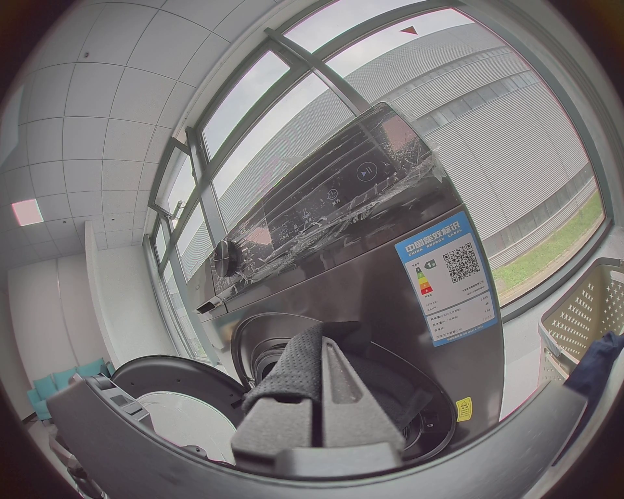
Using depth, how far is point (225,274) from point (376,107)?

They're about 284 mm apart.

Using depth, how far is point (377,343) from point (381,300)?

They're about 52 mm apart.

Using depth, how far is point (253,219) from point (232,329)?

They're about 233 mm apart.

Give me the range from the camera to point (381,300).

Close to 149 mm.

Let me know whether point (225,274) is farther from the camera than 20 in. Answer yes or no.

no

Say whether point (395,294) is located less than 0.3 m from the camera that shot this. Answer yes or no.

yes

